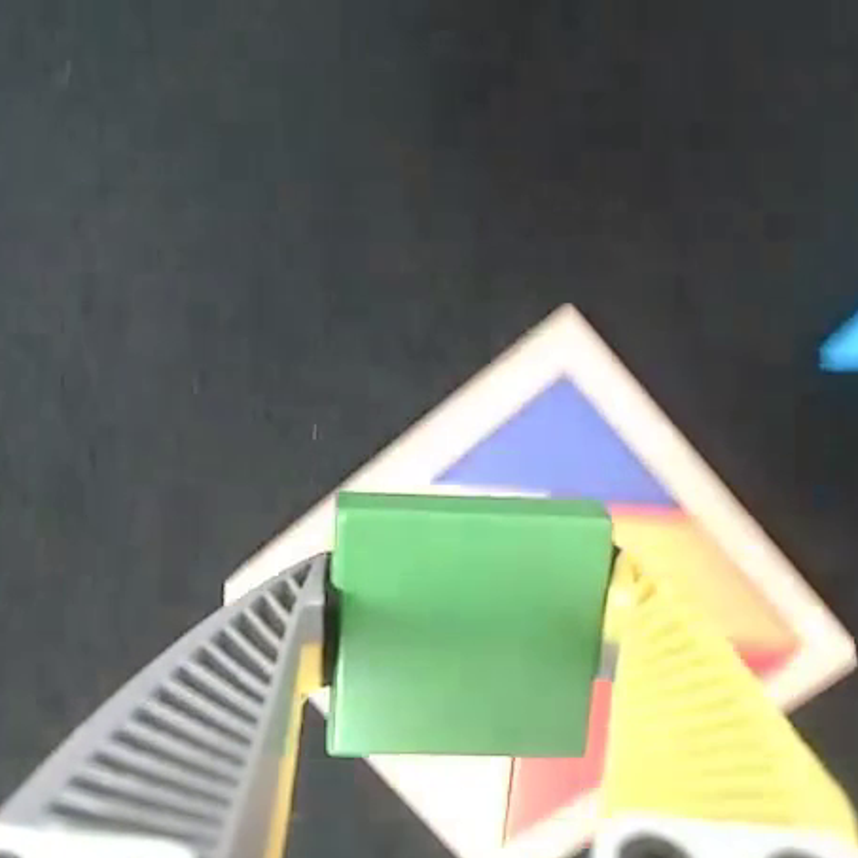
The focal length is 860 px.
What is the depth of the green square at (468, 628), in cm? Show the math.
True size ≈ 3.8 cm
Opposite edges: (466, 754), (472, 496)
Apparent size = sqrt((472 - 466)^2 + (754 - 496)^2) = 258 px
Depth = focal length * true size / apparent size = 860 * 3.8 / 258 = 12.7 cm
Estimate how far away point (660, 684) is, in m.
0.098
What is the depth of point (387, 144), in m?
0.212
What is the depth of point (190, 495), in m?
0.233
